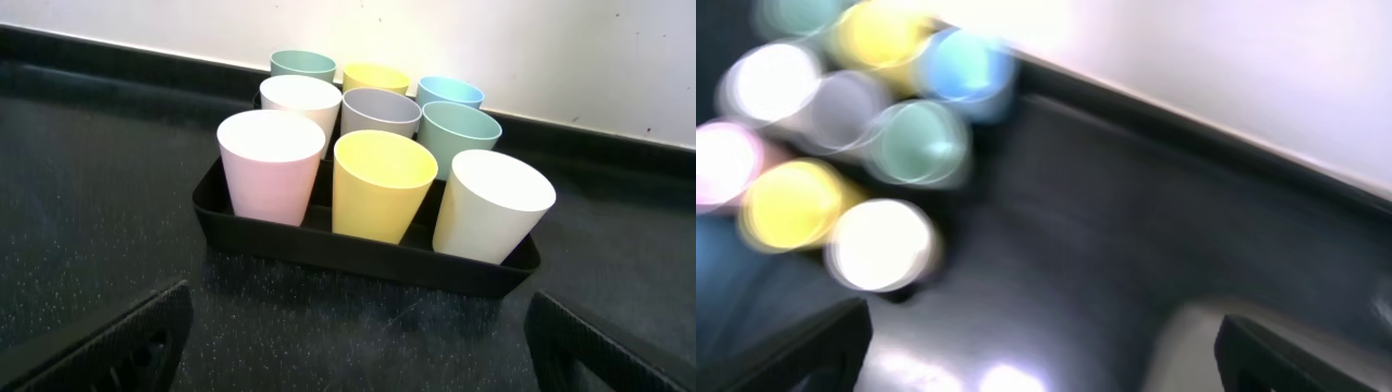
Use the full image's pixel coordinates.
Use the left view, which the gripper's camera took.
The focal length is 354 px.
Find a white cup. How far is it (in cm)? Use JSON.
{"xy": [492, 204], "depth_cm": 23.1}
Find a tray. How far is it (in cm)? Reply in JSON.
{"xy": [359, 259], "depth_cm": 26.6}
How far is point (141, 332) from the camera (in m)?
0.075
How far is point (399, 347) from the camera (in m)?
0.231
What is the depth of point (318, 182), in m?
0.326
